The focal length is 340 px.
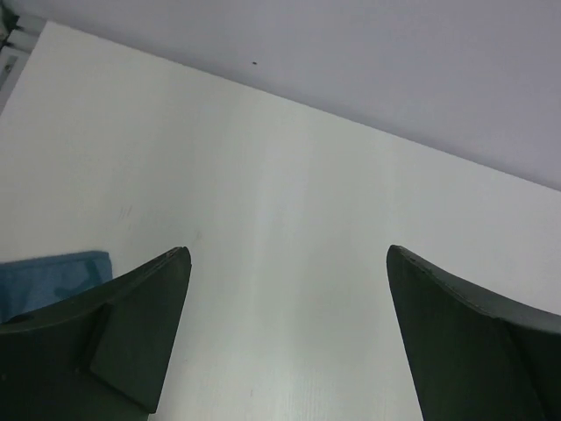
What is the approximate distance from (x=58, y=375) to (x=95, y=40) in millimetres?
533

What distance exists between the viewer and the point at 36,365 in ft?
0.198

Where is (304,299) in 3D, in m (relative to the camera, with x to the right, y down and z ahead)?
(0.026, 0.117, 0.453)

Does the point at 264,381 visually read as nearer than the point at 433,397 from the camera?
No

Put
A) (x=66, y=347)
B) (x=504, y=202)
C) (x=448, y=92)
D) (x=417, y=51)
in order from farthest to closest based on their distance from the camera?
(x=504, y=202), (x=448, y=92), (x=417, y=51), (x=66, y=347)

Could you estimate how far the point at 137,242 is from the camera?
1.332 feet

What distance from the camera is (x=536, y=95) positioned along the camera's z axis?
50.2cm

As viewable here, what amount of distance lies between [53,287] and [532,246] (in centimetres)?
77.0

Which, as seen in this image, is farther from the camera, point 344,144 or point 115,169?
point 344,144

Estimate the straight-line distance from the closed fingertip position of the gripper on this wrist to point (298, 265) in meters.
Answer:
0.322

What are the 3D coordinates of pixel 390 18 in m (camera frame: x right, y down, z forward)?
(0.129, -0.235, 0.415)

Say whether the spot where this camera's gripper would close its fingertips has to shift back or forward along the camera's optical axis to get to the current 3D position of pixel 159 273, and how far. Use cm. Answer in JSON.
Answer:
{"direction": "back", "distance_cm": 3.3}

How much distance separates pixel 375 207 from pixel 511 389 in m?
0.488

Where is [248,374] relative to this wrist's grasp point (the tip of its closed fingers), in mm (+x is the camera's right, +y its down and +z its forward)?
(-44, 173, 251)

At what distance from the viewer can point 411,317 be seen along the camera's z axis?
11.9cm

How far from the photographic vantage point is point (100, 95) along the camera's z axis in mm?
448

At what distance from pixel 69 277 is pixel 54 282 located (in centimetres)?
1.4

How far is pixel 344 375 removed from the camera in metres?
0.438

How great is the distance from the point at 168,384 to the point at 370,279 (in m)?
0.295

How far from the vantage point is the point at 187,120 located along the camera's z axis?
1.574 feet

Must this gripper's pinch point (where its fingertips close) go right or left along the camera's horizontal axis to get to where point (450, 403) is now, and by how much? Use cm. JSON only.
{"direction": "right", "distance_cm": 4.3}

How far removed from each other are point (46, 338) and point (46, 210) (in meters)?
0.394

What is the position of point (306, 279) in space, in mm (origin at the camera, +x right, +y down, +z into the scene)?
(29, 92, 463)

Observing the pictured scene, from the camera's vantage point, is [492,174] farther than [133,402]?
Yes

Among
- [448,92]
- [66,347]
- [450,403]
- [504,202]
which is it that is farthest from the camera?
[504,202]

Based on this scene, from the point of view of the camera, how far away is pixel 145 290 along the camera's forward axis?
104 mm

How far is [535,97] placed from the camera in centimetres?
50.6
